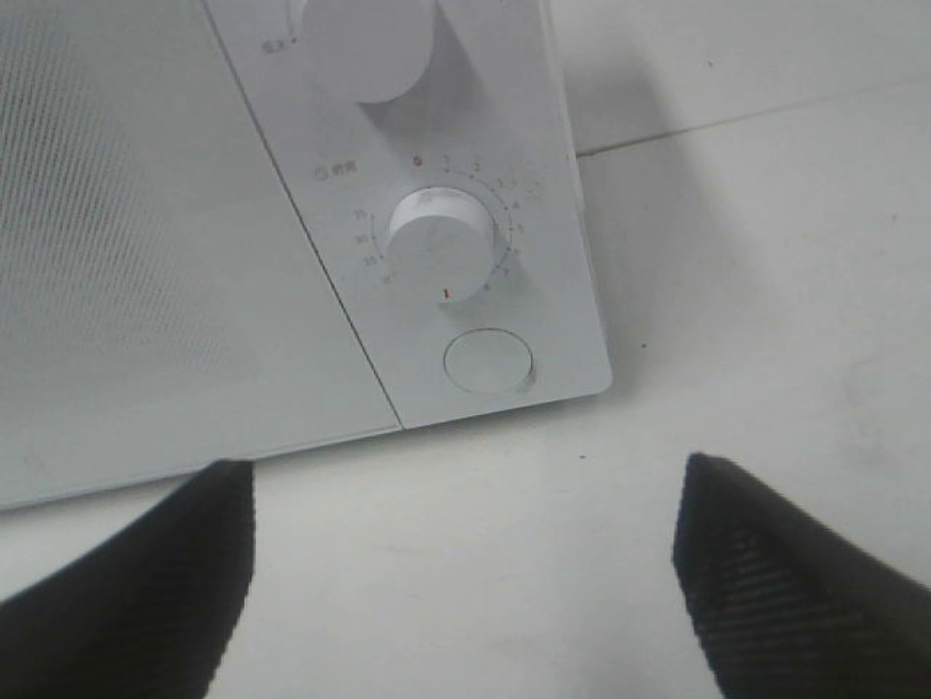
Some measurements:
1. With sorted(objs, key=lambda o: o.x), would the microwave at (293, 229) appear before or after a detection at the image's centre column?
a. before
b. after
a
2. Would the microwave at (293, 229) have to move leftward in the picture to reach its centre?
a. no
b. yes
a
